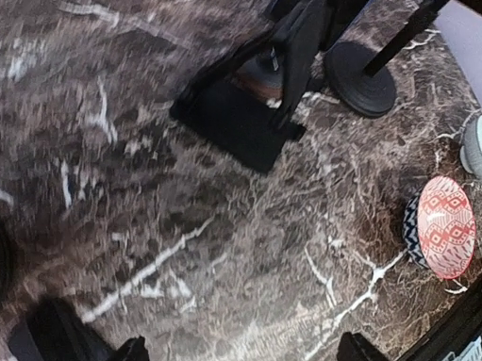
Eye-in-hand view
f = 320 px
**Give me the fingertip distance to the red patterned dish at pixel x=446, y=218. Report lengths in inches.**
The red patterned dish at pixel x=446, y=218 is 14.6 in away.

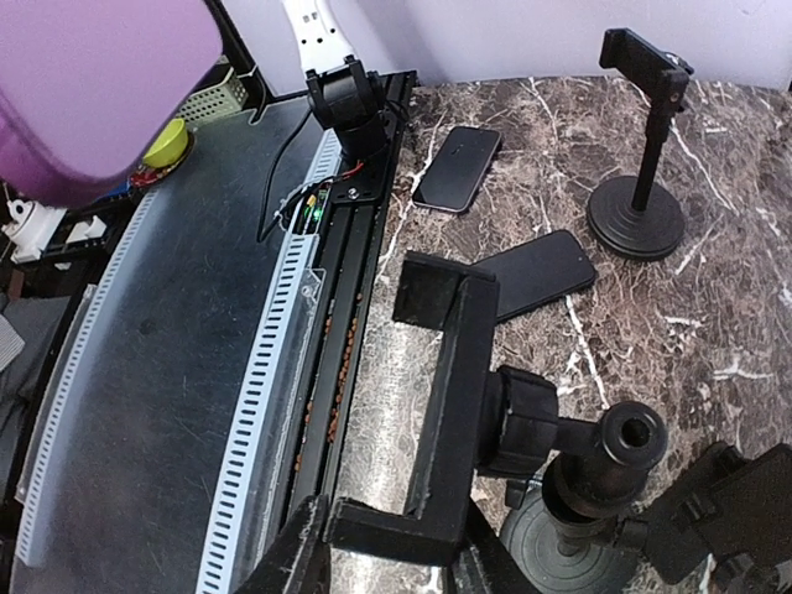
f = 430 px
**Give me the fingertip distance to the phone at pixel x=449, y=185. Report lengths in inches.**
The phone at pixel x=449, y=185 is 17.4 in away.

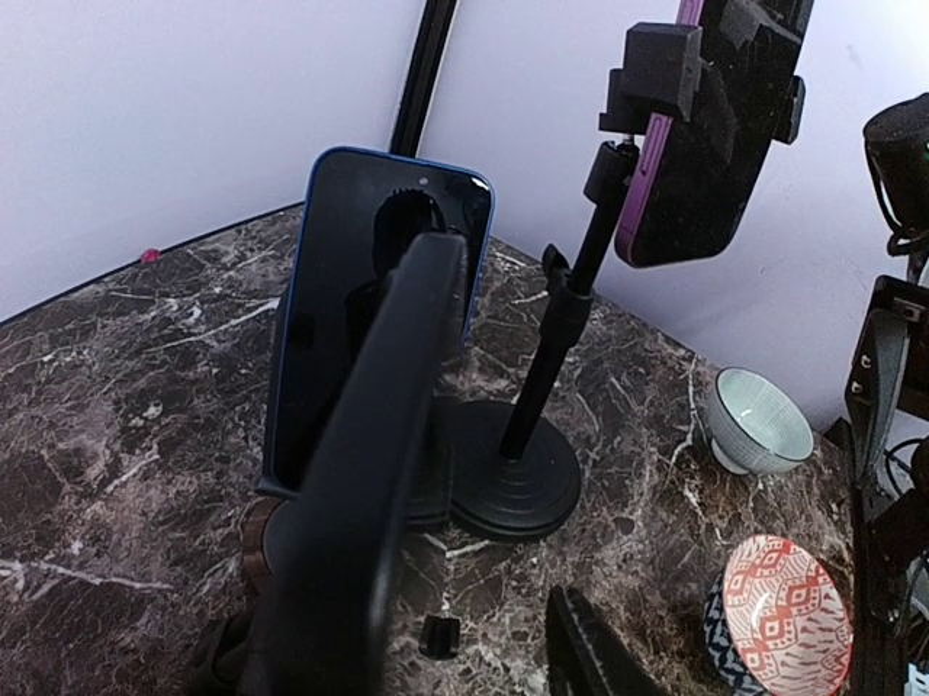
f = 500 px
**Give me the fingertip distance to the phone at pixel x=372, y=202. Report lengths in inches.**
The phone at pixel x=372, y=202 is 5.6 in away.

